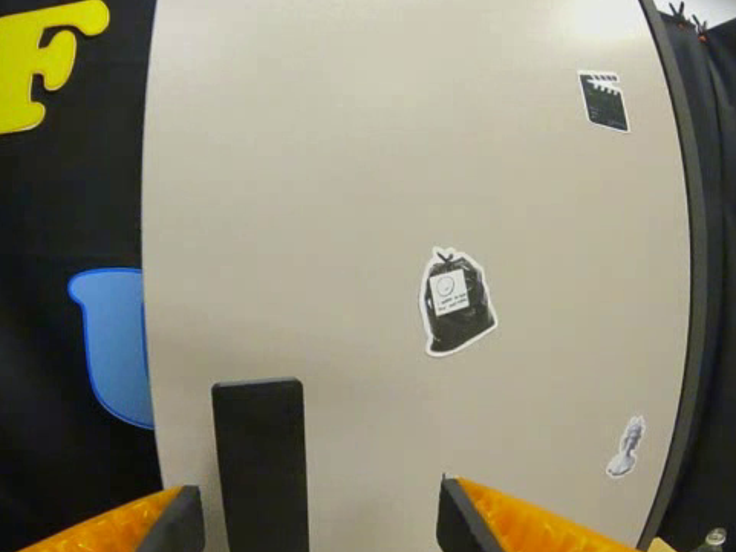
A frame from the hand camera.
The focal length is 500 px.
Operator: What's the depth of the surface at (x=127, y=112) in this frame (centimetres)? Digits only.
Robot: 67.1
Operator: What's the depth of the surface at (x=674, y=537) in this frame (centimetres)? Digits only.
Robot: 86.2
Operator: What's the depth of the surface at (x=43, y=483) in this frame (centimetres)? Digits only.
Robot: 64.6
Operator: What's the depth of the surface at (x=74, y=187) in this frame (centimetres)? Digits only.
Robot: 66.1
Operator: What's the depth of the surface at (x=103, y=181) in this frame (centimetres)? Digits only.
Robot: 66.9
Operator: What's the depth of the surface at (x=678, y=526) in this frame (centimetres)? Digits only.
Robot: 86.2
